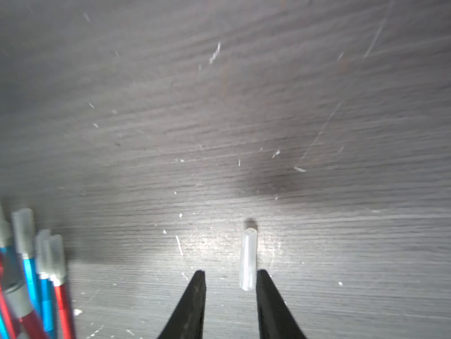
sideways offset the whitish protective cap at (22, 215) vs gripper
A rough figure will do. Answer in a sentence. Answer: To be in line with the whitish protective cap at (22, 215), the fingertips should slide 22 cm to the left.
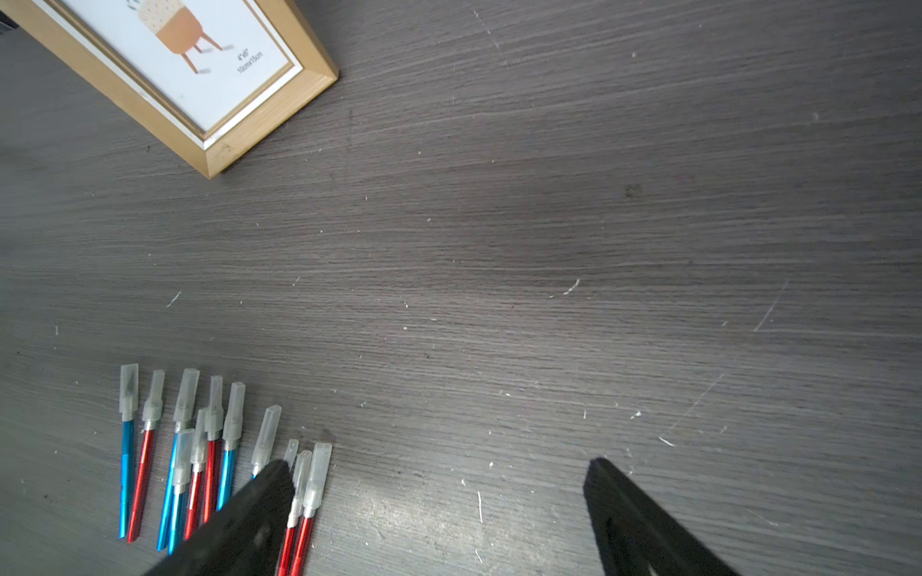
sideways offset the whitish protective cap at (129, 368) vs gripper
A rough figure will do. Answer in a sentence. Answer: To be in line with the whitish protective cap at (129, 368), the fingertips should slide 29 cm to the left.
